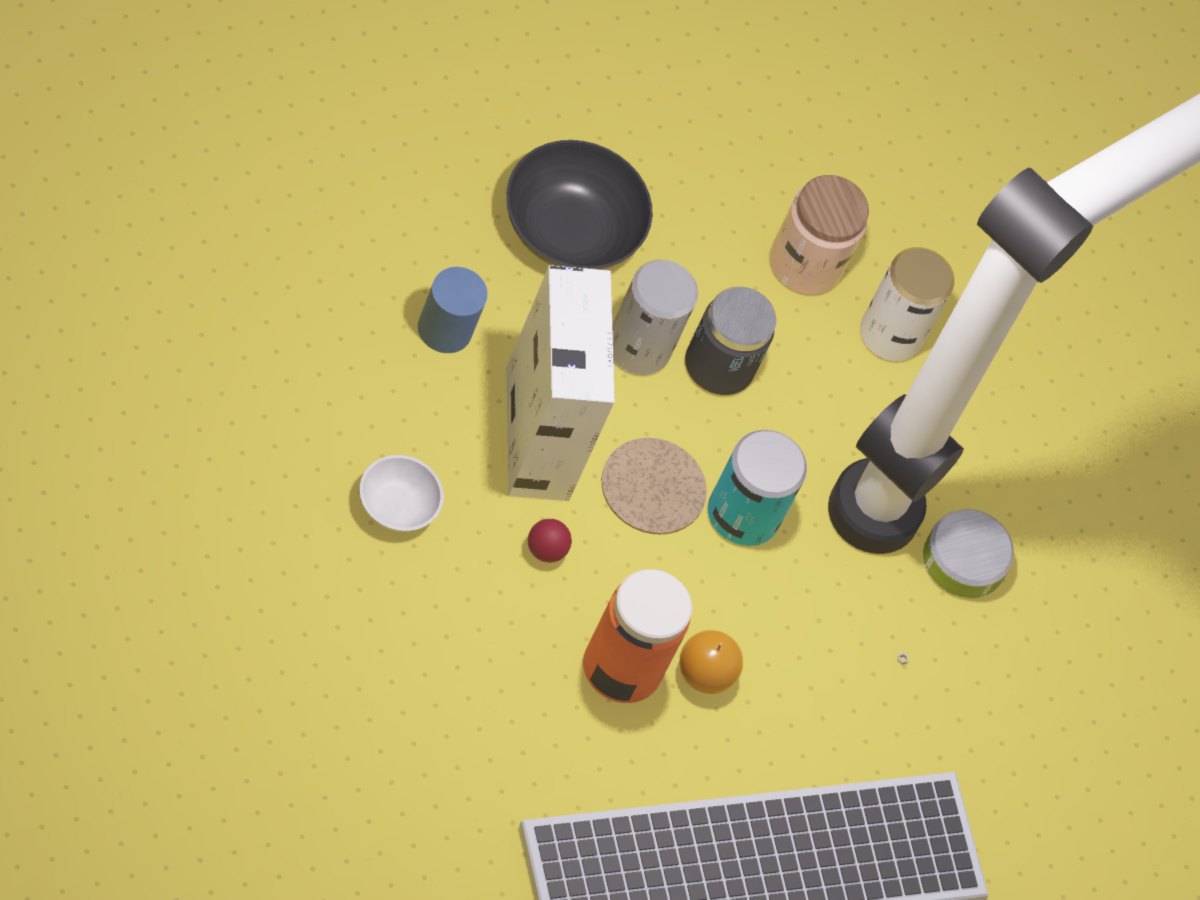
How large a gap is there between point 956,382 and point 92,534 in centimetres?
82.7

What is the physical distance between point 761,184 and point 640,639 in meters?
0.63

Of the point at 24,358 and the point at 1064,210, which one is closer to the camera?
the point at 1064,210

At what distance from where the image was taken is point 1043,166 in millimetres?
5562

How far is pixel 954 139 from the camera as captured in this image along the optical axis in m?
5.55

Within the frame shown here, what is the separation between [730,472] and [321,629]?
0.42 meters

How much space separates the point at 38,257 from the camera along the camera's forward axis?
5.25 m

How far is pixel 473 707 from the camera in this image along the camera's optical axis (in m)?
5.12

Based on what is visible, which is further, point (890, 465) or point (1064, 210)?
point (890, 465)

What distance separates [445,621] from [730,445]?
36.1 centimetres

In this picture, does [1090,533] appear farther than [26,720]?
Yes

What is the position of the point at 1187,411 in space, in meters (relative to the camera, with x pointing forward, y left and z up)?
(5.457, -0.592, 0.039)

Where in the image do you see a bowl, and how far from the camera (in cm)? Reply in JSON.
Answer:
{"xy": [401, 493], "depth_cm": 520.9}

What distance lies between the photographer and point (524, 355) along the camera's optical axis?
521.8 centimetres

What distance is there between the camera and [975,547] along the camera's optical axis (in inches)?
208.07

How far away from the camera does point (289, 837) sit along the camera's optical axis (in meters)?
5.01

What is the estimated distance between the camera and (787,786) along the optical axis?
515.4 centimetres

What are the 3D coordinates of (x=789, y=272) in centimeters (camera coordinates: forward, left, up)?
(539.6, -18.9, 17.7)

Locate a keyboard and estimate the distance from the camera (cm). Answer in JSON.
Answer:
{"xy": [767, 847], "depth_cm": 509.9}
